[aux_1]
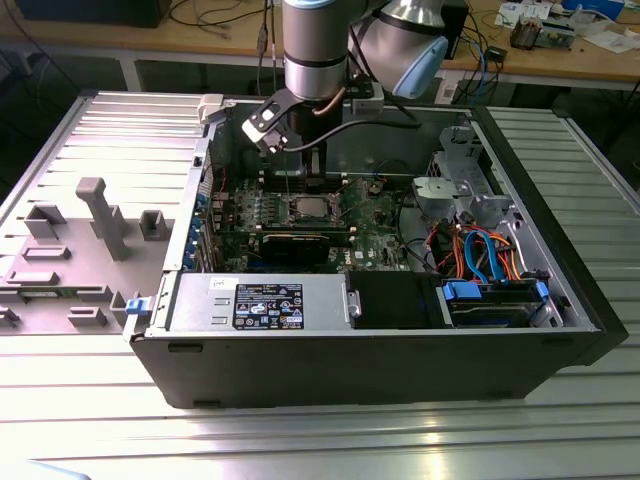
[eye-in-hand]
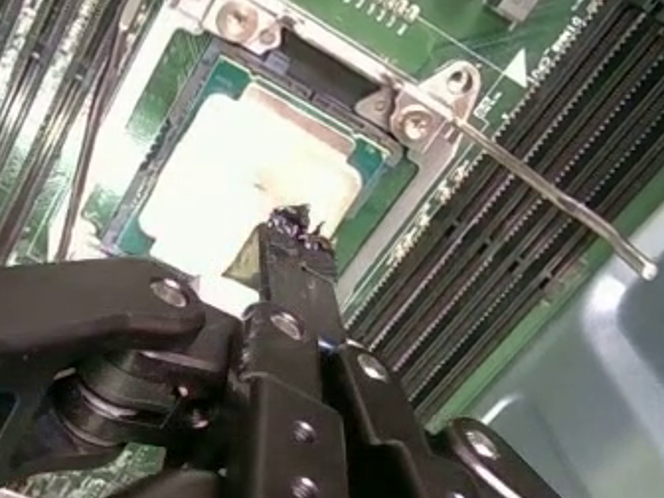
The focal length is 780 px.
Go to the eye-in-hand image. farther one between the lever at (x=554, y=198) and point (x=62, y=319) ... lever at (x=554, y=198)
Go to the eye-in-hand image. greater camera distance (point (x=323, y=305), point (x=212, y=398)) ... point (x=323, y=305)
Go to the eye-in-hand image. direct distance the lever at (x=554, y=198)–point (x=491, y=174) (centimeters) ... 1.8
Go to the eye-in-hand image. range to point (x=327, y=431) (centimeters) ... 9.7
